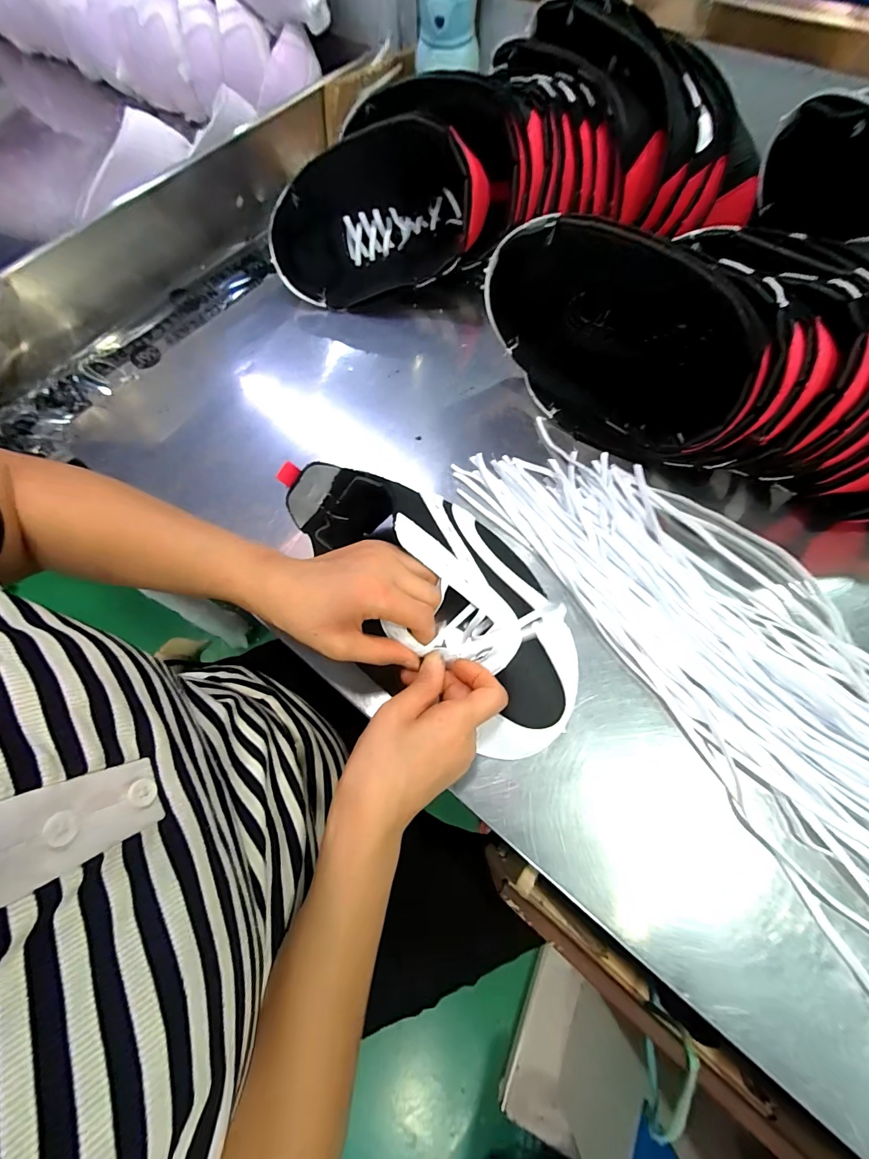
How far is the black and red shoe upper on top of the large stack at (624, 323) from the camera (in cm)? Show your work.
Edge pixels: (501, 242), (728, 415)
Physical size ≈ 26.4 cm
Apparent size = √((728 - 501)² + (415 - 242)²) = 285 px
Focal length ≈ 410 px
Depth = focal length × physical size / apparent size = 410 × 26.4 / 285 = 38.0 cm
